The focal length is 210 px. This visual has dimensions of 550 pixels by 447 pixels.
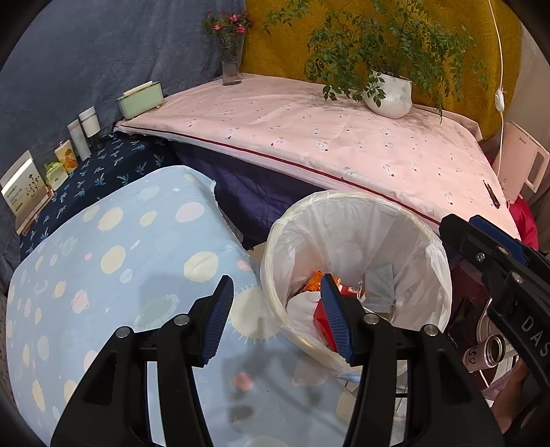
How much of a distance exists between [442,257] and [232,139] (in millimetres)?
423

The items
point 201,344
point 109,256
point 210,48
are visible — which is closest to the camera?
point 201,344

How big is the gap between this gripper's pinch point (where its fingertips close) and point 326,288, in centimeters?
3.5

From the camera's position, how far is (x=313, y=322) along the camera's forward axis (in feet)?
1.10

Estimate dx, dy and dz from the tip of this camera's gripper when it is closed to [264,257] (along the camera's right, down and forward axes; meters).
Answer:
(-0.012, 0.004, 0.107)

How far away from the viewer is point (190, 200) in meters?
0.34

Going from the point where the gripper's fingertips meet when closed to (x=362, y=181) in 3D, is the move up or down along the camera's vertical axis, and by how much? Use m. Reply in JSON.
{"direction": "up", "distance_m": 0.099}

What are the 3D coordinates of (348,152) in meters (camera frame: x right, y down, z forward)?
(0.131, -0.127, 0.352)

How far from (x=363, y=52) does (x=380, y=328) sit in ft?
2.29

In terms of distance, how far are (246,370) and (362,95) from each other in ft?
2.27

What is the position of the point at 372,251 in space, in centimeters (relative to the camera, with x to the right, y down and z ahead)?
(17.8, 5.3, 35.6)

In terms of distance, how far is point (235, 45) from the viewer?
755 millimetres

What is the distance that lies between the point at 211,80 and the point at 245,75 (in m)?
0.20

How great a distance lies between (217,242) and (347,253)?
0.25m

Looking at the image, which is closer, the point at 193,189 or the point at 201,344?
the point at 201,344

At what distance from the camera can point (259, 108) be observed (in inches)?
21.54

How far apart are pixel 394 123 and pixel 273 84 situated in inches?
22.59

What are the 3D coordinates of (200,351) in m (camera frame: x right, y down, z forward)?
(-0.027, 0.046, 0.062)

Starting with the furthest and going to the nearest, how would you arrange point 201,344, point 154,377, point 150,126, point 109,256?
point 150,126 → point 109,256 → point 154,377 → point 201,344

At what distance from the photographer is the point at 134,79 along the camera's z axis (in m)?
0.63

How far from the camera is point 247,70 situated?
0.95m

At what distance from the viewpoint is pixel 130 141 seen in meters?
0.65

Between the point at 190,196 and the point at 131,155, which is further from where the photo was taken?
the point at 131,155

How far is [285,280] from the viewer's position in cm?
32.1

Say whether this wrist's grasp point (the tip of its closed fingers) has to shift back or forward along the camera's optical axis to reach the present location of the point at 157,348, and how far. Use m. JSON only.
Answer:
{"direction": "back", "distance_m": 0.074}

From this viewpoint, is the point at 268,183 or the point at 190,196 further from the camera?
the point at 268,183

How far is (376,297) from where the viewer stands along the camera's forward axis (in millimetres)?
339
